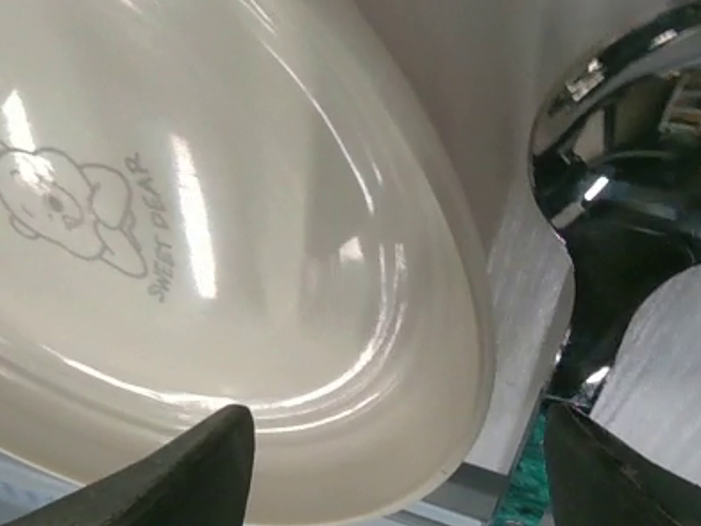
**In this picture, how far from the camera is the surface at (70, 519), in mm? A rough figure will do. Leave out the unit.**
86

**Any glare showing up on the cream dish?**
Yes, there are bright white reflections on its glossy surface.

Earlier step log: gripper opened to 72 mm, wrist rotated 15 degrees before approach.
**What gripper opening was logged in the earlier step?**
72 mm

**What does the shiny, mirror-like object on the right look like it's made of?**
It looks like polished or chromed metal.

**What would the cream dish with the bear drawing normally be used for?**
Holding or serving food

